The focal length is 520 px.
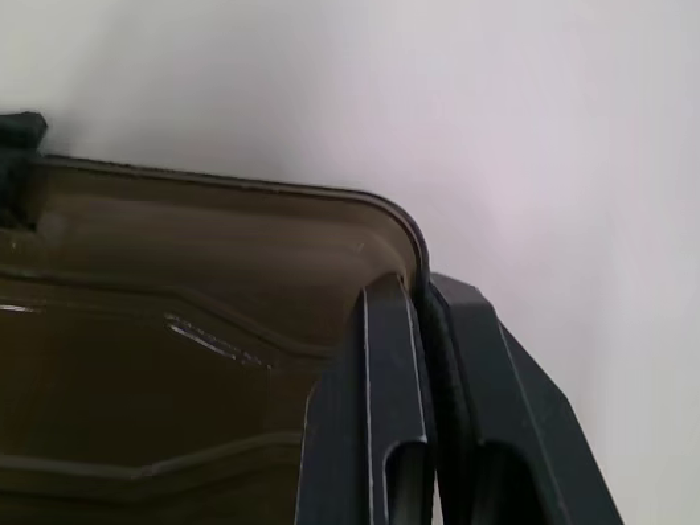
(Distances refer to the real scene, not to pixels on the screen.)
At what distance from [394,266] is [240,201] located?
33mm

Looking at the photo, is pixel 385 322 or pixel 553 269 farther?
pixel 553 269

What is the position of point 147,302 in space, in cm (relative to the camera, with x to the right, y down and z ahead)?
(-4.1, 0.8, 10.3)

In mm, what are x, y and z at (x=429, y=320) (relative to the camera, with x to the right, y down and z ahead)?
(11, 8, 75)

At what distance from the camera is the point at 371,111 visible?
136 mm

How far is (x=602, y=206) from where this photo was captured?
0.439 ft

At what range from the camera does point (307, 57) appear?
0.14m

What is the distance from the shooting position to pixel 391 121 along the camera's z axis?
5.33 inches

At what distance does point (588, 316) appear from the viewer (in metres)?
0.12

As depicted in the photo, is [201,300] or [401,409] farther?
[201,300]

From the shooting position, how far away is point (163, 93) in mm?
129

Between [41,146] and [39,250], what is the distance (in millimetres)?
30

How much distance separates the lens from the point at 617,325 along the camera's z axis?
0.12 meters

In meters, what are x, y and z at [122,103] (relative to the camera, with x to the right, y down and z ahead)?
(-0.056, -0.039, 0.126)

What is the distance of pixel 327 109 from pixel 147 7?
57mm

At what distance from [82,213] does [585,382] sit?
11.4 centimetres

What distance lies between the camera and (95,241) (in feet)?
0.34

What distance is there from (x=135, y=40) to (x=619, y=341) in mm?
141

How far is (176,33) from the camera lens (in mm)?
136

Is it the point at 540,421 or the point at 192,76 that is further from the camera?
the point at 192,76
